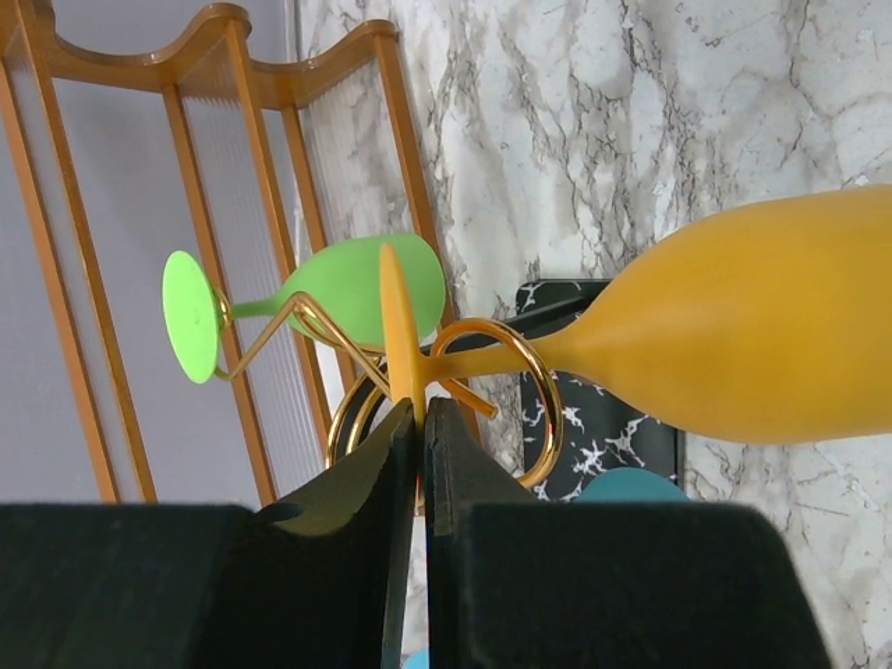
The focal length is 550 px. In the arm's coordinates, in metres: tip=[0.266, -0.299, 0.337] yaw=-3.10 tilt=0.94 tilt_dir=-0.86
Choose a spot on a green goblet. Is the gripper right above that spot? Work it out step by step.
Green goblet: pixel (339, 278)
Where the gripper would land: (727, 302)
Offset right in the picture ≈ -0.184 m
Offset up in the picture ≈ 0.022 m
Picture right, in the arm's axes = (cos(yaw), sin(yaw)) = (cos(-3.10), sin(-3.10)) = (-0.999, -0.042)
Picture up, in the arm's axes = (-sin(yaw), cos(yaw)) = (0.042, -0.999)
Move = offset right × picture right + offset up × picture up = -0.184 × (-0.999, -0.042) + 0.022 × (0.042, -0.999) = (0.185, -0.014) m
Goal = tip + move = (0.266, -0.299) + (0.185, -0.014) = (0.451, -0.313) m
Distance to move = √(0.185² + (-0.014)²) = 0.186 m
Lined up (within 0.02 m)? 0.186 ≥ 0.02, so no
